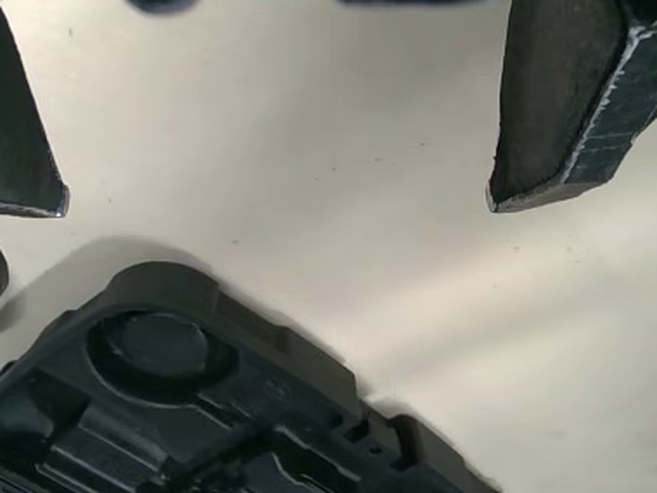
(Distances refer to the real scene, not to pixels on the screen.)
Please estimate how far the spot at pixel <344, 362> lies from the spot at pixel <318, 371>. 2.0 centimeters
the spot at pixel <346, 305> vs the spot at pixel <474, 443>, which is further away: the spot at pixel <474, 443>
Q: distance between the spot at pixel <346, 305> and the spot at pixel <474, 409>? 8.2 centimeters
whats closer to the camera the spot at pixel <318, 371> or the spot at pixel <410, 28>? the spot at pixel <410, 28>
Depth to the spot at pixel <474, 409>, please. 30.3 centimeters
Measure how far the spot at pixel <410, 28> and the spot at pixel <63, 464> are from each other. 24.1 centimeters
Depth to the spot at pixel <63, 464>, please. 30.7 centimeters
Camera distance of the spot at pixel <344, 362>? 28.9 centimeters
